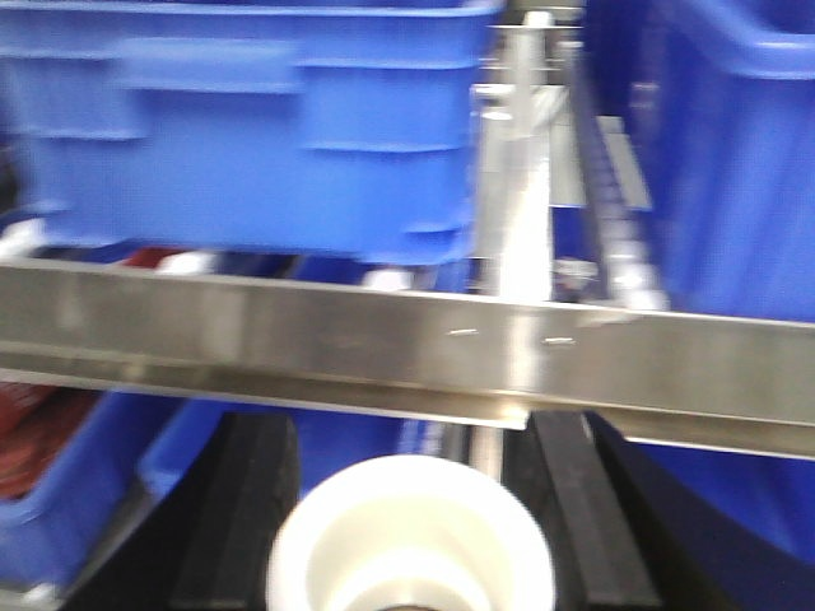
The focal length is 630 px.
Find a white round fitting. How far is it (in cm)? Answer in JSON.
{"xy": [414, 522], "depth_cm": 10.7}
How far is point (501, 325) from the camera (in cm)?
39.2
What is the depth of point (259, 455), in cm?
10.1
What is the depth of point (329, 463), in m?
0.884
